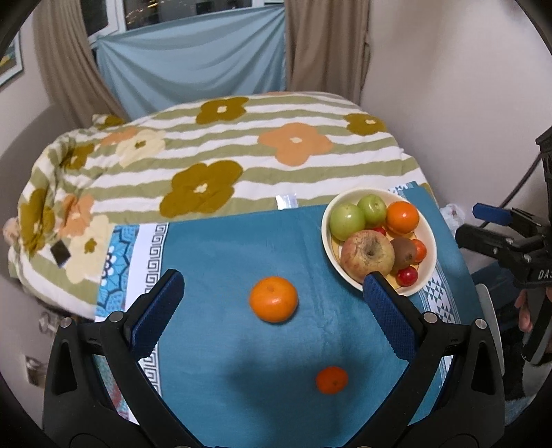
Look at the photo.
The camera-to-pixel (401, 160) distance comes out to 71 cm.
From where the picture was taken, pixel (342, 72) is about 117 cm away.
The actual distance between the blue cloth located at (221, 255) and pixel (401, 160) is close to 75 cm.
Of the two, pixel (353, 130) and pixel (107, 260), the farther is pixel (353, 130).
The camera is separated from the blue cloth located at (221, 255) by 31 cm.
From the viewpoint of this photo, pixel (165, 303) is 8 cm away.
